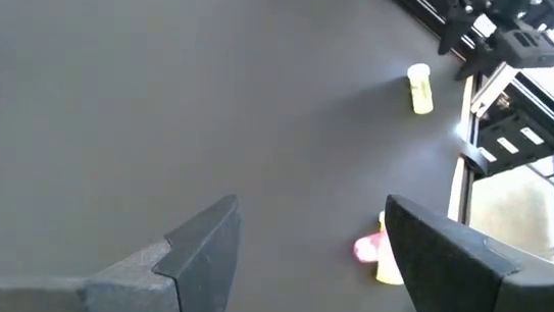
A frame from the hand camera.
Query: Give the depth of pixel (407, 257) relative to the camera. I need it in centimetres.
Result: 8.8
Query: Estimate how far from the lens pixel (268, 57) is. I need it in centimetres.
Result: 34.7
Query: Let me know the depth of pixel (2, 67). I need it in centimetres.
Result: 23.1
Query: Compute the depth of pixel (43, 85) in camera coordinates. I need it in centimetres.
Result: 23.8
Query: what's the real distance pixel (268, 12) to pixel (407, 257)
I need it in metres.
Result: 0.347
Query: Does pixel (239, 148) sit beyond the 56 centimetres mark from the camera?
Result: no
